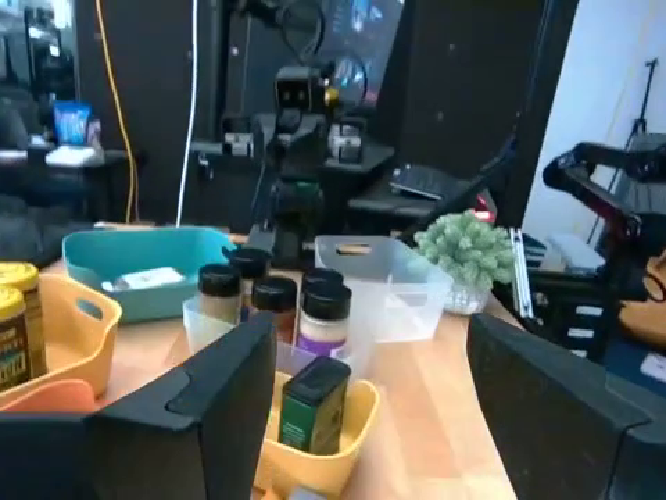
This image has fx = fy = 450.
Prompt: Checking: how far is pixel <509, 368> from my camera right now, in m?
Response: about 0.085 metres

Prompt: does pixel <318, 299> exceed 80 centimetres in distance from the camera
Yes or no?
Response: no

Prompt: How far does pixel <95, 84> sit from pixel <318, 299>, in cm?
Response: about 276.0 centimetres

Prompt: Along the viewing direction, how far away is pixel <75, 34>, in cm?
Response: about 251.3 centimetres

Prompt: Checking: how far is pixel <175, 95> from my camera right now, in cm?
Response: about 255.1 centimetres

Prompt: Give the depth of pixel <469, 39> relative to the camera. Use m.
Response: about 2.544 metres

